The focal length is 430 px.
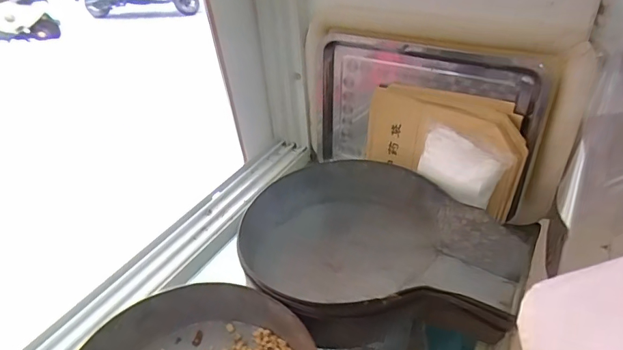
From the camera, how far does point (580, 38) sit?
0.51m

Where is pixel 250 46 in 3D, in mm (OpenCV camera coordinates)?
(-108, -227, 765)

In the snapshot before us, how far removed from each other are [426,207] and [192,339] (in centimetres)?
35.8

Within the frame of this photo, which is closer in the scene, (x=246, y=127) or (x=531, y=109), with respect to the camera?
(x=531, y=109)

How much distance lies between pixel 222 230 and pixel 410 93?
1.152 ft

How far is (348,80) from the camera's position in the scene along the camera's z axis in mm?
724

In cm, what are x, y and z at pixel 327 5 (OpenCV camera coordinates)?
(2.7, -28.2, 72.2)

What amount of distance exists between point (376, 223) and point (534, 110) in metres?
0.27

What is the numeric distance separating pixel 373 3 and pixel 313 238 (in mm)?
361

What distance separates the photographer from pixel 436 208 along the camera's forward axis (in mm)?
595

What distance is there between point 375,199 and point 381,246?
8.9 centimetres

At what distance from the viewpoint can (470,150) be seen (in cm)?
56.6

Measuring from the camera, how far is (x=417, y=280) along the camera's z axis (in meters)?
0.55

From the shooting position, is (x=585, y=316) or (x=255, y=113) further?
(x=255, y=113)

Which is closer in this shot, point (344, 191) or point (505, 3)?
point (505, 3)

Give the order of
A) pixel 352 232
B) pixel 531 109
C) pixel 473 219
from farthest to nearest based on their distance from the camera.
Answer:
pixel 352 232 > pixel 531 109 > pixel 473 219

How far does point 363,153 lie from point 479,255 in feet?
0.93

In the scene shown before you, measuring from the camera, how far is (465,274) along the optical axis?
555mm

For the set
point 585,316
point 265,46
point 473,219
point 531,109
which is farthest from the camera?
point 265,46

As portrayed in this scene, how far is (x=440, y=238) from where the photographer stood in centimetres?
58.4

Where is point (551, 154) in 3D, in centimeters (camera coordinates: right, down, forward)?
(32.5, -2.8, 58.8)

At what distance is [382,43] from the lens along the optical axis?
638 mm

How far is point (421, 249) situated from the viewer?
596mm
